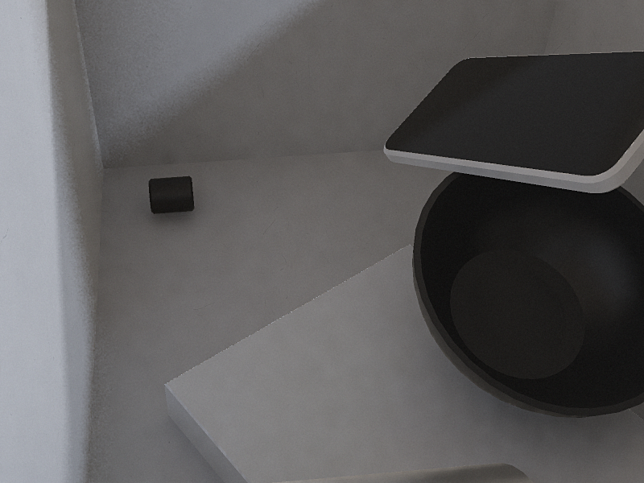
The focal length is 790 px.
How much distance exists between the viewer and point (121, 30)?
43.0 centimetres

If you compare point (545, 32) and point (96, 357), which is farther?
point (545, 32)

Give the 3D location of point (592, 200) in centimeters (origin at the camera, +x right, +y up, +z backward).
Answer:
(12.4, 1.9, -36.1)

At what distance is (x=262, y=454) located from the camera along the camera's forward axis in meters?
0.31

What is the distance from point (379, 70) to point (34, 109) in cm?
24.7

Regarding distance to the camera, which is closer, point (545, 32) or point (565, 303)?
point (565, 303)

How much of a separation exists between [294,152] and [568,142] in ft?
0.78

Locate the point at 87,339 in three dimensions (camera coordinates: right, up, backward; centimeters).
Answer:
(-10.6, -4.4, -35.7)

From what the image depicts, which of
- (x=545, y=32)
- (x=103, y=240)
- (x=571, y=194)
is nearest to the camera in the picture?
(x=571, y=194)

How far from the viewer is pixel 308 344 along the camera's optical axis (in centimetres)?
35.7

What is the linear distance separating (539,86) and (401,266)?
4.50 inches

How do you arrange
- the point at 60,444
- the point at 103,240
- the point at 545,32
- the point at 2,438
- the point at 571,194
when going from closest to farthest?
the point at 2,438
the point at 60,444
the point at 571,194
the point at 103,240
the point at 545,32

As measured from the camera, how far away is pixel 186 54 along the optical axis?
0.45m

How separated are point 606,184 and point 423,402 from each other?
12.3 cm

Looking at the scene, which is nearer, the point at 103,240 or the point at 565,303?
the point at 565,303

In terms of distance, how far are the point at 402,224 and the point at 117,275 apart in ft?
0.54

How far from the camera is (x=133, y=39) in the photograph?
435 mm

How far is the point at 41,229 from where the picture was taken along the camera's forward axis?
27.1cm

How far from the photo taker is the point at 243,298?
409mm

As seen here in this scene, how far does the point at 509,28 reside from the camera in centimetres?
47.2

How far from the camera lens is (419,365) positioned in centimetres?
35.0

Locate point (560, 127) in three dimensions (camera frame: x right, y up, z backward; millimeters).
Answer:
(92, 44, -302)

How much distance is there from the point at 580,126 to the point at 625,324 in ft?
0.34
